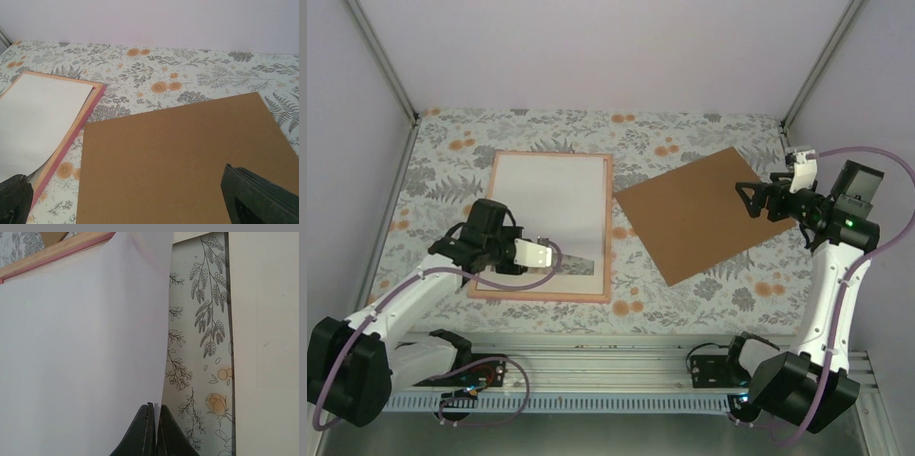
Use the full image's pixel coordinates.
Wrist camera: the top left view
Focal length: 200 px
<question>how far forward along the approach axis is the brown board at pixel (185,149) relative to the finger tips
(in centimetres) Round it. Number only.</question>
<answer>26</answer>
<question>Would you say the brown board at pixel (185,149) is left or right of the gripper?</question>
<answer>right</answer>
